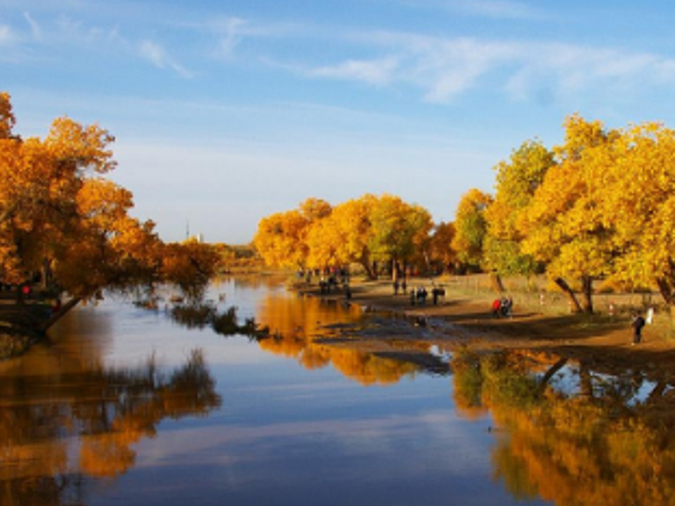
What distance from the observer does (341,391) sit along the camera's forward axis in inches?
1034

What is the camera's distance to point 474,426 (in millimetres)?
20136

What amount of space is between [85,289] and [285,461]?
27509mm

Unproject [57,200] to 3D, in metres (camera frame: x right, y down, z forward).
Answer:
(-13.08, -2.37, 39.30)

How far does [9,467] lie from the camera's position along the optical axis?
16.7 m

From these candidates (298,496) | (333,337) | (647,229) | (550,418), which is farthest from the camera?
(333,337)

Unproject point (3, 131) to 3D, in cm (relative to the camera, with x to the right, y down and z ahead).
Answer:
(-1713, -616, 4358)

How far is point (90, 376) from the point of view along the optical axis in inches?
1201

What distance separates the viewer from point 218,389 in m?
27.4

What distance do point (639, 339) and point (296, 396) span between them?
17.4 m

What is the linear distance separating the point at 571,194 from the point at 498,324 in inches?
386

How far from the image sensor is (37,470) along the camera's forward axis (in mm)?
16497

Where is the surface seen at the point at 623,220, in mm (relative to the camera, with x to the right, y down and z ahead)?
(11816, -1336, 32875)

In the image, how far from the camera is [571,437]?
18.4m

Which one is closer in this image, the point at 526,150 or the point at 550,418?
the point at 550,418

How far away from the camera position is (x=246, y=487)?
49.7 ft

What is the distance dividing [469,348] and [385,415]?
17.1m

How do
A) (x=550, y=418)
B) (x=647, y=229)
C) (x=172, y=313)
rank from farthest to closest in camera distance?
(x=172, y=313), (x=647, y=229), (x=550, y=418)

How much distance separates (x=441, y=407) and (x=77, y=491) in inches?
447

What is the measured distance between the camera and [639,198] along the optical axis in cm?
3173

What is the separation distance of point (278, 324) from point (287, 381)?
2473 cm

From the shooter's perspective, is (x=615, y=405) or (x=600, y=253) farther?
(x=600, y=253)
